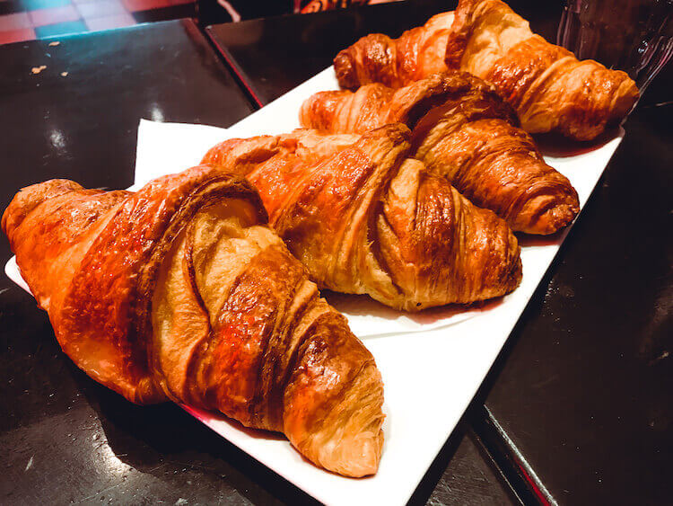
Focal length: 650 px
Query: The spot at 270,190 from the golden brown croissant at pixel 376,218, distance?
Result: 4.6 cm or so.
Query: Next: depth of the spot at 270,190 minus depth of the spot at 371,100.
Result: Estimated -4.9 cm.
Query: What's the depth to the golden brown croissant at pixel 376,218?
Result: Somewhere near 26.7 cm.
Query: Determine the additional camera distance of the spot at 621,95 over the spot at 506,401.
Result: Roughly 8.9 cm farther from the camera.
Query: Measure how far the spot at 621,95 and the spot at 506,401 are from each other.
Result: Close to 18.8 cm.
